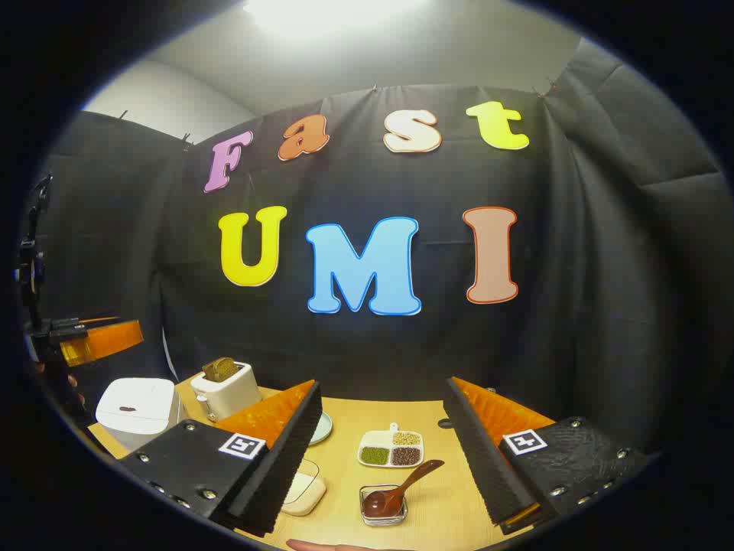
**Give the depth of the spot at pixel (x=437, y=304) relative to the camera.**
Roughly 26.4in.

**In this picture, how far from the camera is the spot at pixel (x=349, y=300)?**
Estimated at 28.9in.

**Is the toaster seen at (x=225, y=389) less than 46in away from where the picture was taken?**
yes

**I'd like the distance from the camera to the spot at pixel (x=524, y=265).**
23.9in from the camera.

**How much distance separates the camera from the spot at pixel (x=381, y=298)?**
27.8in.

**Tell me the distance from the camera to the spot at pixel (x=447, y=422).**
Depth: 22.3in.

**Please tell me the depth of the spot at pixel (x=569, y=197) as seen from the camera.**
It's about 20.6in away.

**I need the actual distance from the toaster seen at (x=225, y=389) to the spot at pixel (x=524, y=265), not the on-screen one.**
Just about 37.5in.

